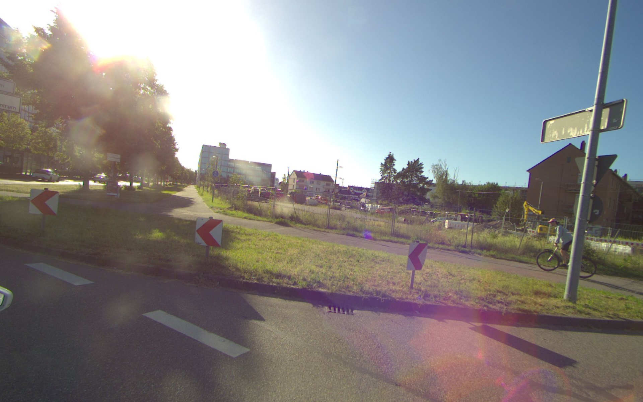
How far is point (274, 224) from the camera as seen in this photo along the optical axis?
17481 mm

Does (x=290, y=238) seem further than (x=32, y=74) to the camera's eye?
No

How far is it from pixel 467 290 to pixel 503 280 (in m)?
2.39

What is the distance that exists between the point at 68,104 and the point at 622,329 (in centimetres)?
2874

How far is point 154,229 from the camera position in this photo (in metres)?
10.0

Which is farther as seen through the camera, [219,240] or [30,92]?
[30,92]

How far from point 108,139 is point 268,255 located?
785 inches

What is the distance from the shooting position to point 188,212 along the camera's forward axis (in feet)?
64.2

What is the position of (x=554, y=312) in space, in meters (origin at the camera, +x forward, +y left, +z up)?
(6.00, -4.20, -1.79)

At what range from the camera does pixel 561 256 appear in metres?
11.7

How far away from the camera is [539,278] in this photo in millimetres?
10646

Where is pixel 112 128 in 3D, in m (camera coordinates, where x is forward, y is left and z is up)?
(22.32, 14.22, 5.29)

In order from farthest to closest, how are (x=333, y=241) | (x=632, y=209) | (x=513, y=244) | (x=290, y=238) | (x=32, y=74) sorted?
(x=632, y=209) → (x=32, y=74) → (x=513, y=244) → (x=333, y=241) → (x=290, y=238)

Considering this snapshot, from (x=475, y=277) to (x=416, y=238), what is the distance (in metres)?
7.00

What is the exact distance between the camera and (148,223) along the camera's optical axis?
40.2 feet

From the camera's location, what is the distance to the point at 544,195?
160 ft

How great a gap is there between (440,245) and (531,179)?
43.7 m

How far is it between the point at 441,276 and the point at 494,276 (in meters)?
2.16

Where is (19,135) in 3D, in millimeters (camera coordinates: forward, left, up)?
(38101, 35024, 8285)

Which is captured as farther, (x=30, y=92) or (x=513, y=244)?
(x=30, y=92)

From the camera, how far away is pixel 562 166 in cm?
4728

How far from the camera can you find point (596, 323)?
5845 millimetres

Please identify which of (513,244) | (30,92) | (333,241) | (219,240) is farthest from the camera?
(30,92)
